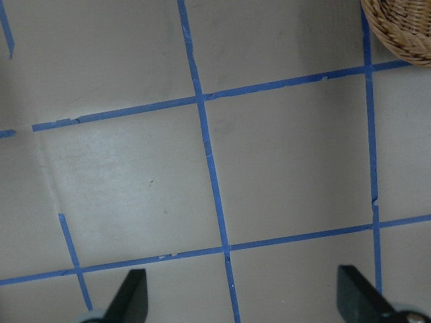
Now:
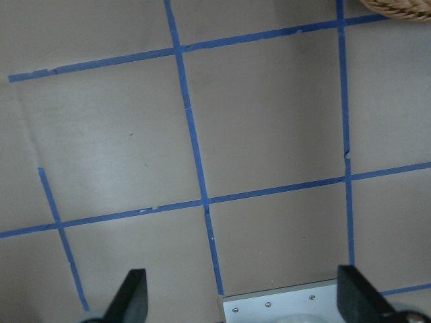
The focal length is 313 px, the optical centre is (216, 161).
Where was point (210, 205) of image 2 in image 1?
[231, 252]
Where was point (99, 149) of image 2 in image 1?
[119, 195]
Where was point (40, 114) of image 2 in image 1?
[62, 161]
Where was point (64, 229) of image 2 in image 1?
[83, 274]
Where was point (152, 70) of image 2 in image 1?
[173, 118]
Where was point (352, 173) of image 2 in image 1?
[380, 220]
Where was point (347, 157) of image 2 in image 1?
[374, 204]
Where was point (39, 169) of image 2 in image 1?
[60, 215]
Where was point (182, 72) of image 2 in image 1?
[204, 120]
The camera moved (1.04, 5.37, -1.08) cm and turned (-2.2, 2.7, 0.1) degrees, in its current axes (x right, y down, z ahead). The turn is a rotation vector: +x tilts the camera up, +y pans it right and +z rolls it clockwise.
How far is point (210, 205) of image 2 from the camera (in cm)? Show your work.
Match in image 1: (231, 252)
Lens distortion: small
Without the rotation = (231, 252) rotated by (2.2, -2.7, -0.1) degrees = (216, 239)
Disparity in y = 239 − 205 = 34 px
Pixels from centre = 239 − 161 = 78 px
Depth = (focal length × move down − pixels from centre × move ahead) / disparity = (313 × 5.37 − 78 × (-1.08)) / 34 = (1680.81 − (-84.24)) / 34 = 1765.05 / 34 = 51.9 cm
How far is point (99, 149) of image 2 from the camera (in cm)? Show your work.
Match in image 1: (119, 195)
Lens distortion: small
Without the rotation = (119, 195) rotated by (2.2, -2.7, -0.1) degrees = (103, 184)
Disparity in y = 184 − 149 = 35 px
Pixels from centre = 184 − 161 = 23 px
Depth = (focal length × move down − pixels from centre × move ahead) / disparity = (313 × 5.37 − 23 × (-1.08)) / 35 = (1680.81 − (-24.84)) / 35 = 1705.65 / 35 = 48.7 cm
